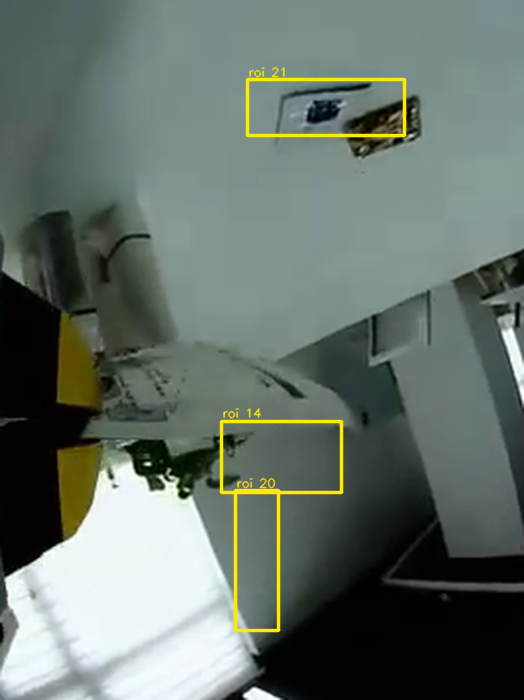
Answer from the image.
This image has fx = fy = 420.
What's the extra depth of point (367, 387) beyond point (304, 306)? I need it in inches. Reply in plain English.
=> About 110.9 inches further away.
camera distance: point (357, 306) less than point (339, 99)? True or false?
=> False.
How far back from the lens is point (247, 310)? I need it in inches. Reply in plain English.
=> I'd say 29.3 inches.
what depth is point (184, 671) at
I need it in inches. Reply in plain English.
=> About 84.6 inches.
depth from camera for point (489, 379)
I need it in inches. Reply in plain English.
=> 102.4 inches or so.
